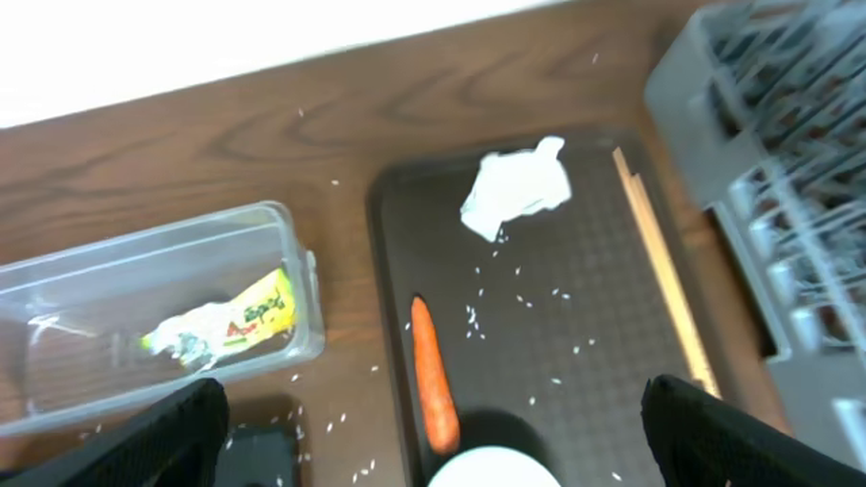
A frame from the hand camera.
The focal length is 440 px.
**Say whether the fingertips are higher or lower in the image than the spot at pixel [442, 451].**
Higher.

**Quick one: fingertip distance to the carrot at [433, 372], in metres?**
0.303

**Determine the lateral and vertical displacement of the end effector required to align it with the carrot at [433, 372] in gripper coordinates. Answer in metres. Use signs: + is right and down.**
[-0.002, 0.200]

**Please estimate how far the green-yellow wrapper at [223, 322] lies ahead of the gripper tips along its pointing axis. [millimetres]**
265

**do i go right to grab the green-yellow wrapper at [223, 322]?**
Nope.

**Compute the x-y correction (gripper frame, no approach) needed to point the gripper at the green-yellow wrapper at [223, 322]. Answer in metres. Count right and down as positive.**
[-0.199, 0.174]

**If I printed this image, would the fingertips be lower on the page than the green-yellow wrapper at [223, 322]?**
Yep.

